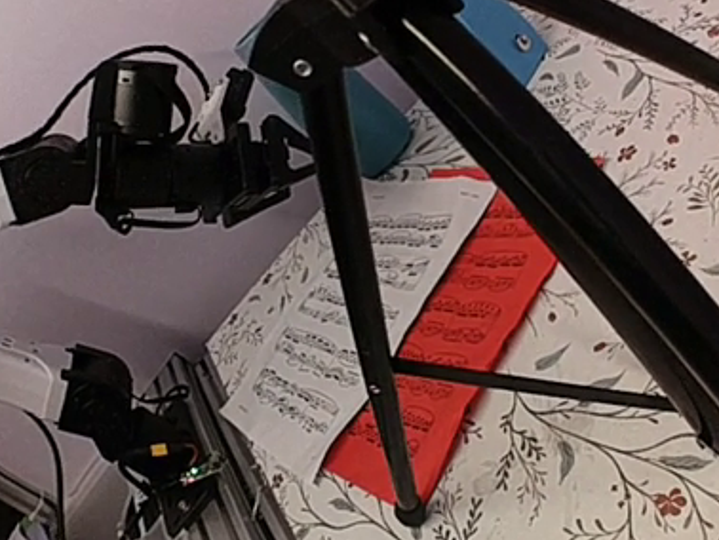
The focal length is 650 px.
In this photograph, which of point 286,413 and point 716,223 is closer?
point 716,223

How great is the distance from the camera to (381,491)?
1.366ft

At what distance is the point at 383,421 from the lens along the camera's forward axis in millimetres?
286

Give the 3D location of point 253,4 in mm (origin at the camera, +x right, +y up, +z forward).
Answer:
(-138, 331, 763)

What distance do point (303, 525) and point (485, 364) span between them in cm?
18.1

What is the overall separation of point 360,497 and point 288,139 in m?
0.31

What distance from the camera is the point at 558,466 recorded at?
0.34 metres

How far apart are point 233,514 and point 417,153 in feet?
1.39

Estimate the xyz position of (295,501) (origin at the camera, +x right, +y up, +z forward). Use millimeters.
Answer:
(-51, -177, 477)

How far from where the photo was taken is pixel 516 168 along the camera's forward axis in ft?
0.39

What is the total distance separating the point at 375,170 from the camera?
736 millimetres

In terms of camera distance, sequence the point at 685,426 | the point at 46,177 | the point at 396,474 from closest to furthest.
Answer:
the point at 685,426 < the point at 396,474 < the point at 46,177

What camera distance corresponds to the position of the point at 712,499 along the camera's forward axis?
25.8 cm

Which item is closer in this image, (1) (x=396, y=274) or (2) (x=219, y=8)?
(1) (x=396, y=274)

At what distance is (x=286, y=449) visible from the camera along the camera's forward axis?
1.727 feet

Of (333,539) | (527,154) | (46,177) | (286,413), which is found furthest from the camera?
(286,413)

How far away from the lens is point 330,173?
0.612 feet

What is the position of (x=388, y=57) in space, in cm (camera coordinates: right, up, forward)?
(0.5, 4.3, 12.6)

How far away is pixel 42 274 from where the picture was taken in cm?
74.4

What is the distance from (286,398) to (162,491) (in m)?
0.18

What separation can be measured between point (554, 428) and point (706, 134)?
0.24 m

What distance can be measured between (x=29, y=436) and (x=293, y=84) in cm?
80.3

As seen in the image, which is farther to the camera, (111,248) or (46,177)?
(111,248)
